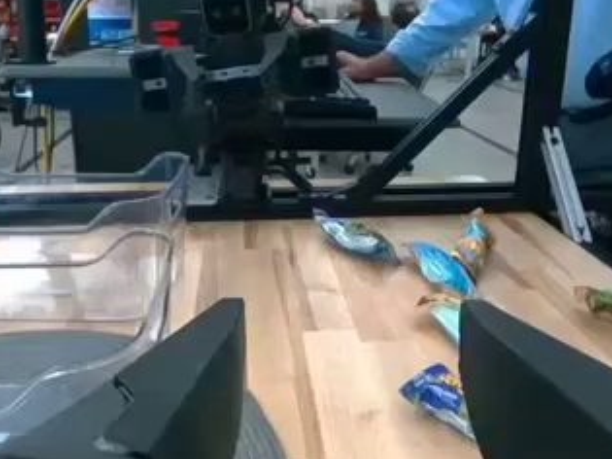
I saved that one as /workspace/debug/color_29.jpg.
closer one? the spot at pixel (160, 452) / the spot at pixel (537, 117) The spot at pixel (160, 452), by the look of it.
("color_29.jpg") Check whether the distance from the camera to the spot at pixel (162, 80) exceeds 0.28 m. Yep.
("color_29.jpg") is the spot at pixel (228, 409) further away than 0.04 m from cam Yep.
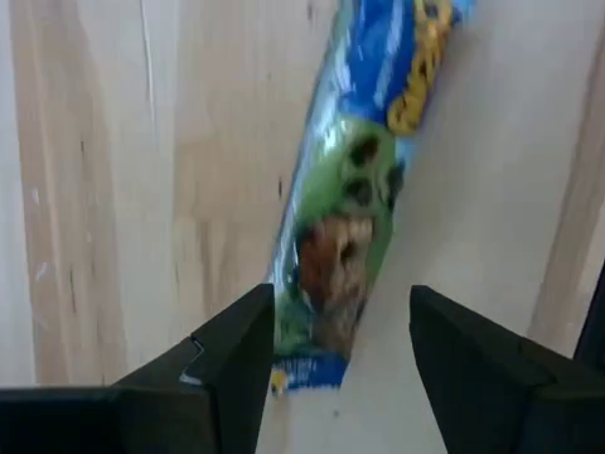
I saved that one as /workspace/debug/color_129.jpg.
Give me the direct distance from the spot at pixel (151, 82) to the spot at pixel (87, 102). Estimated: 0.021 m.
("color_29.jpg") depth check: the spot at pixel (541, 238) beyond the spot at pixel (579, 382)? Yep.
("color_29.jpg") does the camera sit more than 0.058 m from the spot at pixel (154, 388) Yep.
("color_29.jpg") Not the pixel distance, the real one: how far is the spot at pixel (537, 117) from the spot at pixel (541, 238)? Roughly 0.157 m in a straight line.
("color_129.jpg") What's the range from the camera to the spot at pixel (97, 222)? Roughly 0.135 m.
